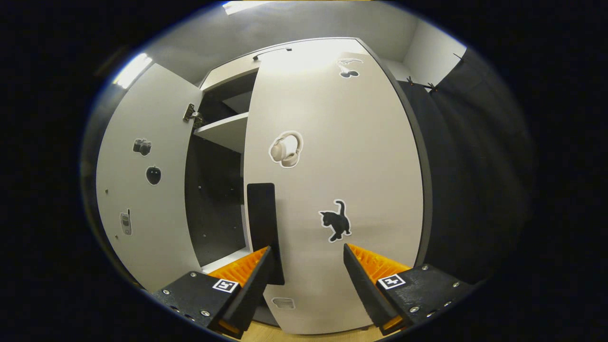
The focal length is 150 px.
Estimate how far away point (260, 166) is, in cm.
20.0
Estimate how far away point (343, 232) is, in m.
0.172
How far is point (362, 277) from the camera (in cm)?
8.0
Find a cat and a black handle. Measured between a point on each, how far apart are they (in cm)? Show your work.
Cat: pixel (336, 220), depth ≈ 17.5 cm
Black handle: pixel (262, 223), depth ≈ 16.1 cm
Difference in the image plane ≈ 8.7 cm
Depth difference = 17.5 - 16.1 = 1.4 cm
Total distance = sqrt(difference in the image plane^2 + depth difference^2) = sqrt(8.7^2 + 1.4^2) = 8.8 cm
